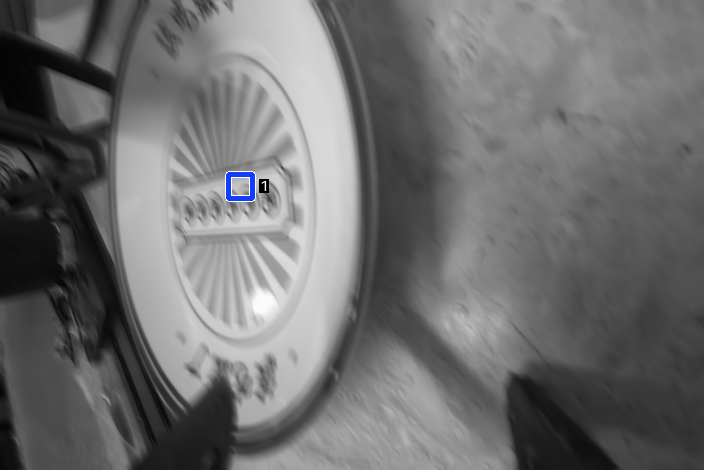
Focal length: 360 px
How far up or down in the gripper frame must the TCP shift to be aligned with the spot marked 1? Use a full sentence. The vertical component of the spot marked 1's offset from the gripper axis, in the wrist image, is 1.8 cm up.
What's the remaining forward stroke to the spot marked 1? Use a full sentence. Projected onto the approach axis, the distance from the fingertips to the spot marked 1 comes to 8.2 cm.
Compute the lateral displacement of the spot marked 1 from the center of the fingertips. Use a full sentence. The left-right offset of the spot marked 1 with respect to the end effector is 5.4 cm to the left.
